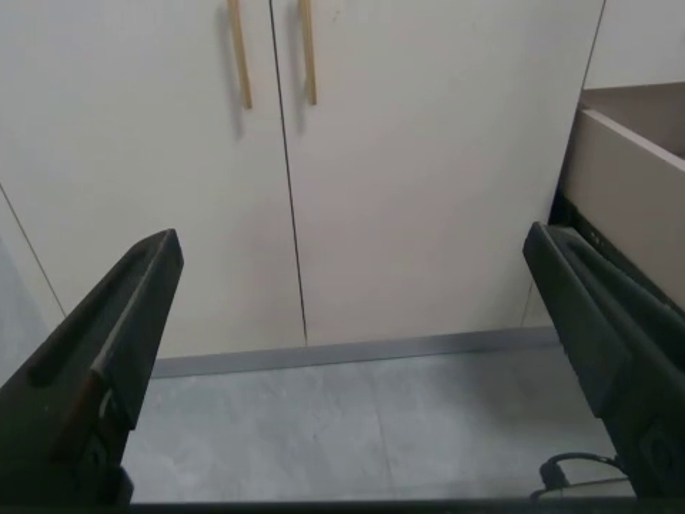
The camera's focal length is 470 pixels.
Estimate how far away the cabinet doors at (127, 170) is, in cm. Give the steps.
Physical size ≈ 39.1 cm
Edges: (1, 184), (284, 154)
Size in the image = sqrt((284 - 1)^2 + (184 - 154)^2) = 285 px
Depth = focal length * physical size / size in the image = 470 * 39.1 / 285 = 64.5 cm
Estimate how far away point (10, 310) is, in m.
0.68
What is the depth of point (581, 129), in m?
0.67
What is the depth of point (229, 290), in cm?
78.5
